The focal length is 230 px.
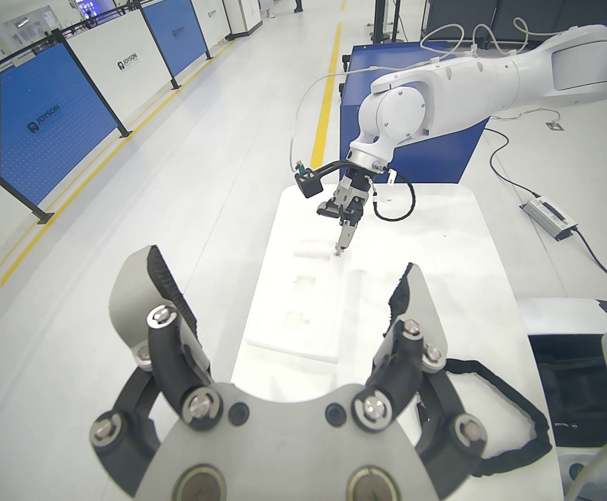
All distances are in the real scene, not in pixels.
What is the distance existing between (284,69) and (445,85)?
3793 mm

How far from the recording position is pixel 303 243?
2.020 ft

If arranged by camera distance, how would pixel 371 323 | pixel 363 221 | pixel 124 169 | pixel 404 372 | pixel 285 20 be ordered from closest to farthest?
pixel 404 372 → pixel 371 323 → pixel 363 221 → pixel 124 169 → pixel 285 20

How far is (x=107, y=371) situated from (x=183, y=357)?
1.487 m

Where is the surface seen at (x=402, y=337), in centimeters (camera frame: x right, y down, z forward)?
(4.0, 2.9, 8.0)

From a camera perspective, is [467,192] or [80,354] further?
[80,354]

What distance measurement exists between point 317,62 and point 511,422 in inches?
162.03

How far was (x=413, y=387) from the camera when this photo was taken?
69 millimetres

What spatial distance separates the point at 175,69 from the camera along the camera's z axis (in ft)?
11.275

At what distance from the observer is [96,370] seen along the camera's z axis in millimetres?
1119

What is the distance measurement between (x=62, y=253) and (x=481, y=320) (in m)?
2.517

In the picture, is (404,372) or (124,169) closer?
(404,372)

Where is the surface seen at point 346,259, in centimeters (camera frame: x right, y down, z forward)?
(14.0, 1.2, 56.1)

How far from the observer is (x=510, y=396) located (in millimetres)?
362

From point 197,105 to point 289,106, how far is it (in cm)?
136.7

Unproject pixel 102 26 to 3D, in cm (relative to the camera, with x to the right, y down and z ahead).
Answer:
(-211.6, -257.5, 223.7)

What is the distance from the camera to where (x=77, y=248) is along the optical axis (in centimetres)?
168.8

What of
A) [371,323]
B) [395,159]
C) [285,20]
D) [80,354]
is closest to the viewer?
[371,323]

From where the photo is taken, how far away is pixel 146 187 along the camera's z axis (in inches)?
79.05

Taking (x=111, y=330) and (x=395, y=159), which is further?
(x=111, y=330)

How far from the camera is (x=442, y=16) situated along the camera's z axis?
8.494ft

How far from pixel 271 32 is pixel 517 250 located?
6.310 meters

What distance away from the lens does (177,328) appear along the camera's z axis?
0.078 m
